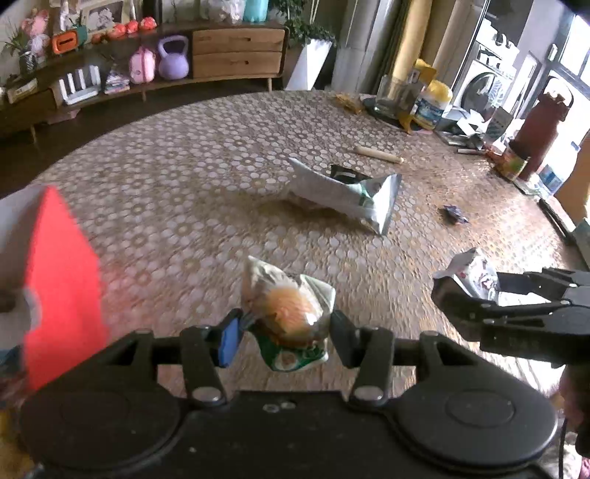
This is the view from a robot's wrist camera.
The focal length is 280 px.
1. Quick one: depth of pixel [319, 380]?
202 millimeters.
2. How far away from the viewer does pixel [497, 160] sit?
484 millimeters.
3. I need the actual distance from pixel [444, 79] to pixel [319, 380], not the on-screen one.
1755 millimeters.
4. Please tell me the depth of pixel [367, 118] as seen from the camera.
476 millimeters.
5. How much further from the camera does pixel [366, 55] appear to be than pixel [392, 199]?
1008 millimeters.
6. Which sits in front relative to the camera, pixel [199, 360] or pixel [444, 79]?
Pixel [199, 360].
